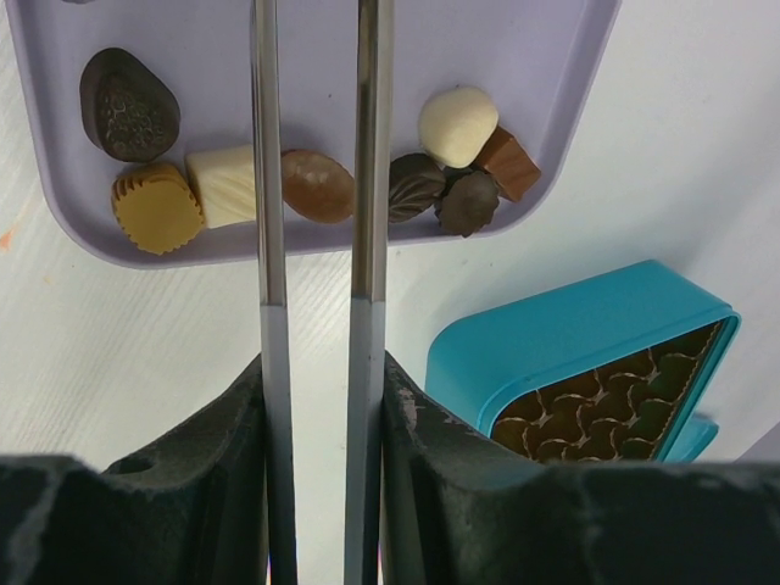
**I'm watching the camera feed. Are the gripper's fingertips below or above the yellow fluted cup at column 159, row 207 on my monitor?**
below

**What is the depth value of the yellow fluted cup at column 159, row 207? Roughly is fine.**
18 cm

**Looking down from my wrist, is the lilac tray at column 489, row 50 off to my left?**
no

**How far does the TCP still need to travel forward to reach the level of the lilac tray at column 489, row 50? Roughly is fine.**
13 cm

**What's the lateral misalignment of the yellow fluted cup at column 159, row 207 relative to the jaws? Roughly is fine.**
left 6 cm

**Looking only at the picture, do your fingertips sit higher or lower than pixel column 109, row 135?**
lower

